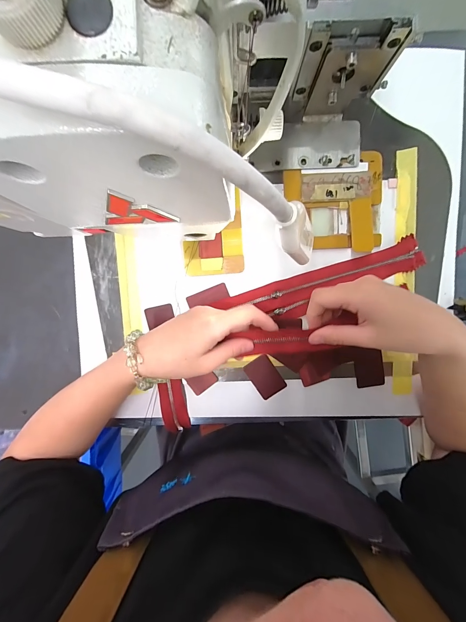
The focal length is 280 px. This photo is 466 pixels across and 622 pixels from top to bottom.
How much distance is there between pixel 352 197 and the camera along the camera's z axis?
0.32 meters

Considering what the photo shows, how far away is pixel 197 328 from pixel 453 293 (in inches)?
12.48

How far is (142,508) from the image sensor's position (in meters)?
0.26

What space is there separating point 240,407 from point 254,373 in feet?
0.17

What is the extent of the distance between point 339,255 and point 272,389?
187 mm

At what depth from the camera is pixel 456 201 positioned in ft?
1.08

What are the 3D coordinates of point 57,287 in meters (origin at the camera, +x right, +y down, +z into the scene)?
(-0.220, -0.029, 0.347)

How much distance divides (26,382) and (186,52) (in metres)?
0.41

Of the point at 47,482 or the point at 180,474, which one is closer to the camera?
the point at 47,482

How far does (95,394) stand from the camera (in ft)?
0.90

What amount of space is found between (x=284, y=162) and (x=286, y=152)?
0.01 m

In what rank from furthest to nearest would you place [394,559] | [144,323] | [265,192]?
[144,323] > [394,559] > [265,192]

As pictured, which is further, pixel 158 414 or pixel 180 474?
pixel 158 414

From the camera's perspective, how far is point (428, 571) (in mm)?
188

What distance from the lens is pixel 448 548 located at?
0.630ft

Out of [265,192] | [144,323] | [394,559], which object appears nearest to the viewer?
[265,192]

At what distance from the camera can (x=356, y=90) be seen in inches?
11.02

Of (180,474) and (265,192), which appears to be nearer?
(265,192)

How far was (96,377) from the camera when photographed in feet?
0.92

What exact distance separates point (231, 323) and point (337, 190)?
0.21m

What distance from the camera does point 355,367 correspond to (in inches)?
13.78

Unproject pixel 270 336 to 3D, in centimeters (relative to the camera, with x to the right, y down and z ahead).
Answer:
(4.0, 2.7, 29.0)

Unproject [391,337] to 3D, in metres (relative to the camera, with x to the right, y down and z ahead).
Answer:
(0.136, 0.023, 0.236)
